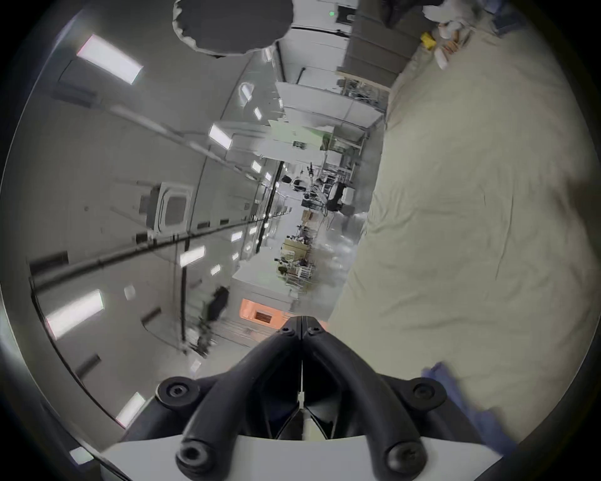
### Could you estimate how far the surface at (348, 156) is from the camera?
roughly 4.399m

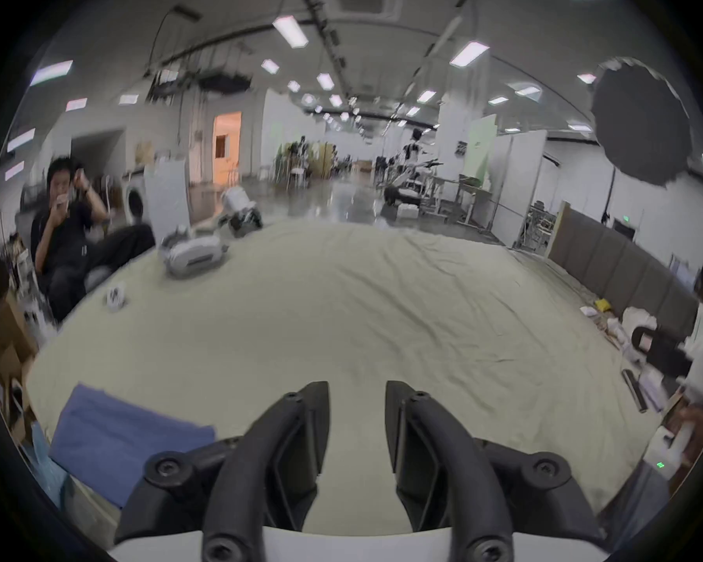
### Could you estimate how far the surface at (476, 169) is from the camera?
roughly 3.184m

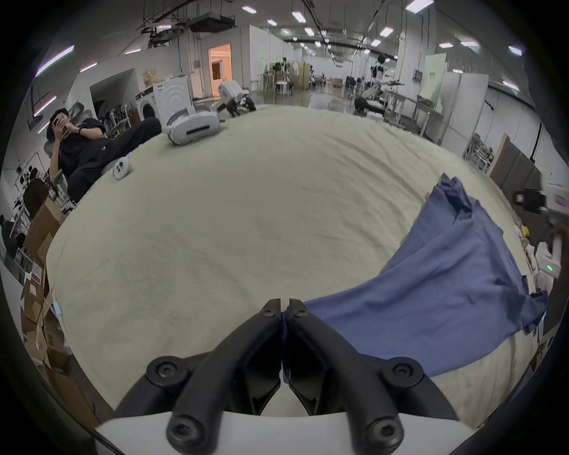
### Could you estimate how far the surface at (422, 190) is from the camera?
roughly 0.287m

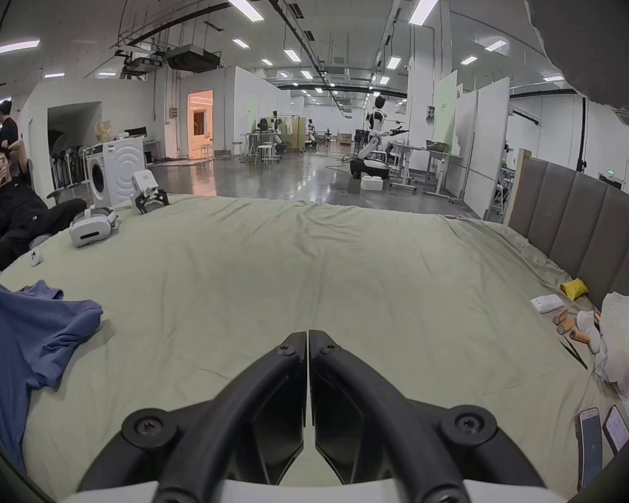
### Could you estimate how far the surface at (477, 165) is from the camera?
roughly 2.344m

